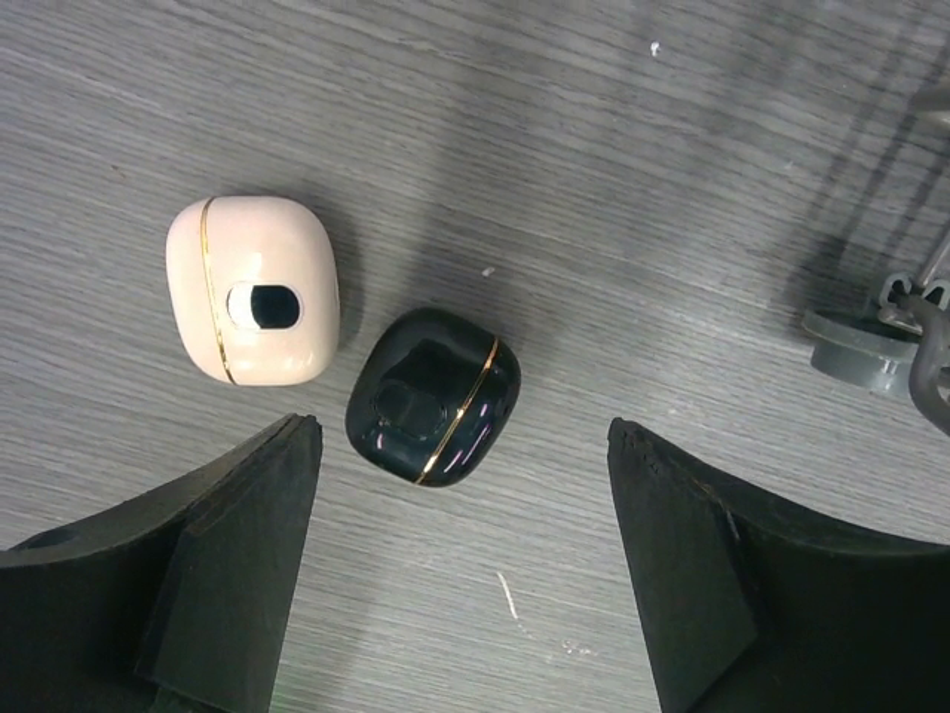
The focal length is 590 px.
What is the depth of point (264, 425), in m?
0.193
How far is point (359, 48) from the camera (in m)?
0.149
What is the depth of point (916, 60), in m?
0.147
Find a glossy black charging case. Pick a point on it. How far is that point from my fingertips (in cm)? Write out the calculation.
Where the fingertips would meet: pixel (463, 431), depth ~ 14.9 cm
Glossy black charging case: pixel (437, 386), depth ~ 16.2 cm
Forward = object depth - fingertip depth = 16.2 - 14.9 = 1.3 cm
Right of the fingertips ~ -0.7 cm
Down from the fingertips ~ -1.1 cm
Total distance = sqrt(forward**2 + right**2 + down**2) = sqrt(1.3**2 + (-0.7)**2 + (-1.1)**2) = 1.8 cm
